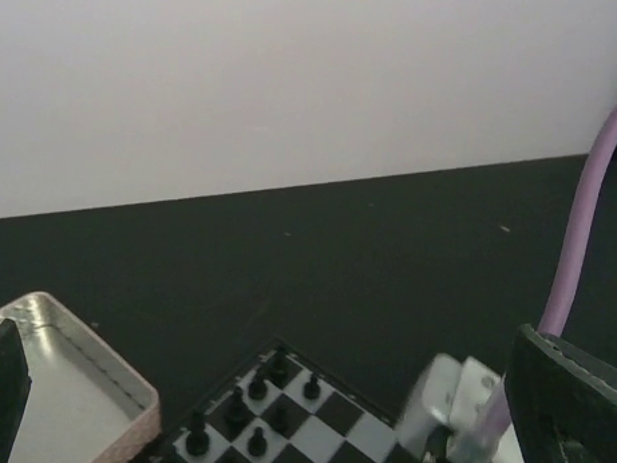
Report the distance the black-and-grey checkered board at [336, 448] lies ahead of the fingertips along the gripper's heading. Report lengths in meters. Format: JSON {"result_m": 0.201}
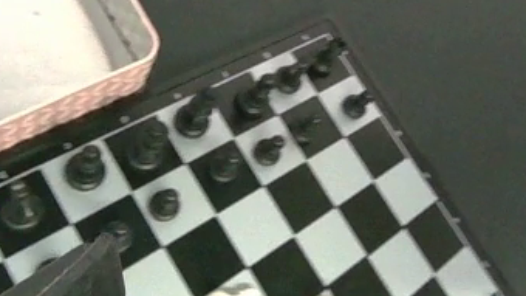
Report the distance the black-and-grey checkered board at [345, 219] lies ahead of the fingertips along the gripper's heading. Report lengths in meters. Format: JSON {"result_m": 0.204}
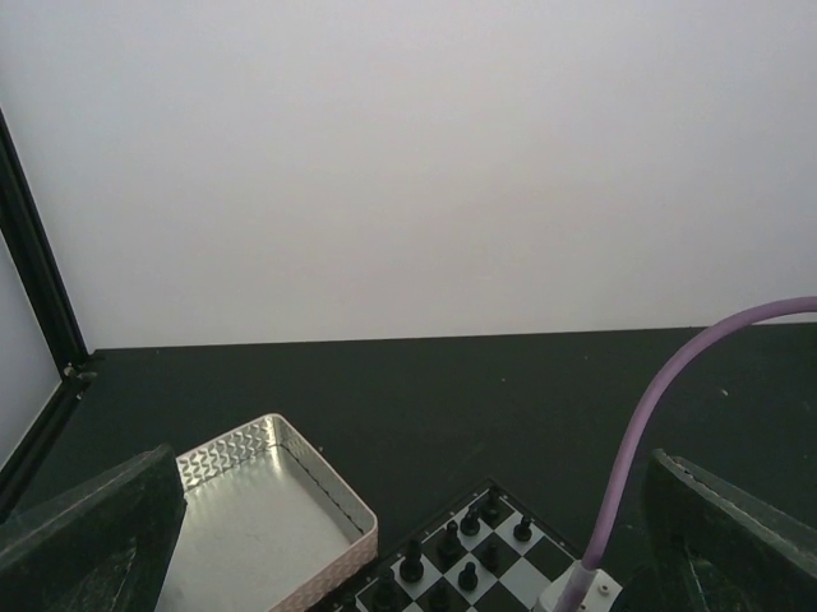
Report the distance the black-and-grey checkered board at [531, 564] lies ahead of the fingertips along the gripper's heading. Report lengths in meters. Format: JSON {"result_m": 0.211}
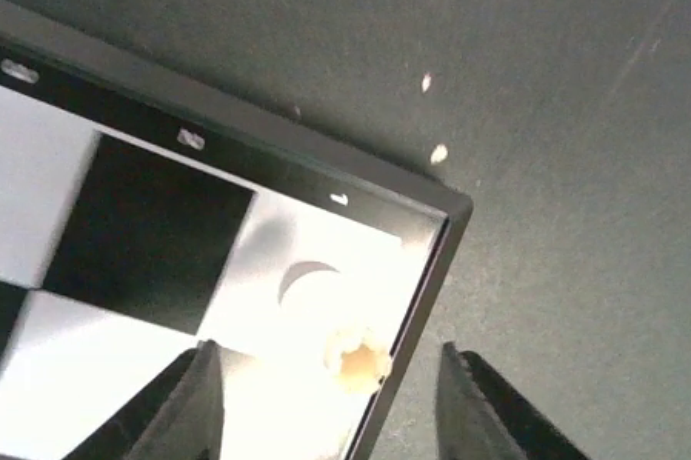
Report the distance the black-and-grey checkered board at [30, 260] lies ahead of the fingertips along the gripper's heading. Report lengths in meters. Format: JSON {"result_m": 0.018}
